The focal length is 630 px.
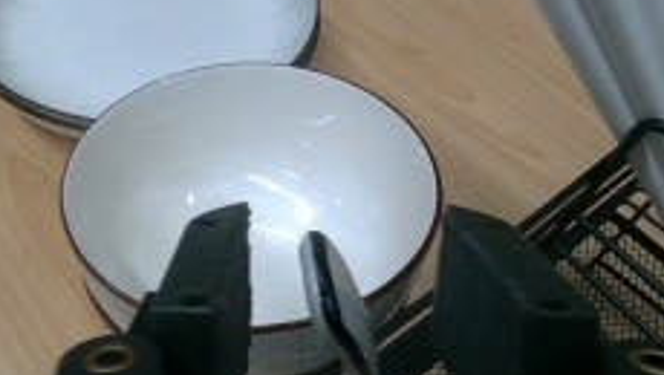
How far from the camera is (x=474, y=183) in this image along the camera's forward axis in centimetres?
32.3

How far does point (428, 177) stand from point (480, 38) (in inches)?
8.77

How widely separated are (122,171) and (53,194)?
96 mm

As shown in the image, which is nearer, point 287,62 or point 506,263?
point 506,263

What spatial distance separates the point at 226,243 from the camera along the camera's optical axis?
90 mm

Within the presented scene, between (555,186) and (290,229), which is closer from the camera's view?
(290,229)

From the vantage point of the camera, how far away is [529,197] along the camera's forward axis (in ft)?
1.059

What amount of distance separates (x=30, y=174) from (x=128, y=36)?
95 mm

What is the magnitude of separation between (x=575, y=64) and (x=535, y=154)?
213 millimetres

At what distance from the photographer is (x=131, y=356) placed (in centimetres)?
6.8

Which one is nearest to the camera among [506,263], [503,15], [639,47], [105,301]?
[506,263]

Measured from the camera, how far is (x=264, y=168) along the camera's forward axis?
23.3cm

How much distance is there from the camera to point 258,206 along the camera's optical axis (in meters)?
0.233

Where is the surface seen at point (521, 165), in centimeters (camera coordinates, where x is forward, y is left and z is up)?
(33.5, -9.7, 1.1)

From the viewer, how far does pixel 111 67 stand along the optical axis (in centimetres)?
32.0

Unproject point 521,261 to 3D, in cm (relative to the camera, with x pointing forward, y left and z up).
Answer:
(8.7, -2.6, -1.0)

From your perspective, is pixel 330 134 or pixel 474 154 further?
pixel 474 154

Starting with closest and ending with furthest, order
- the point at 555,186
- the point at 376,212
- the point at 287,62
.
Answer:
1. the point at 376,212
2. the point at 287,62
3. the point at 555,186

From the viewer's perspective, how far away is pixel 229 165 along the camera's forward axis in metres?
0.232

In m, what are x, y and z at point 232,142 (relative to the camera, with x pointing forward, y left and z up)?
(0.231, 0.037, 0.016)

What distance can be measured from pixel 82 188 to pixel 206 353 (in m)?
0.131

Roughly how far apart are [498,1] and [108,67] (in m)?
0.248

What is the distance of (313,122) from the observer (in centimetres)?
22.8
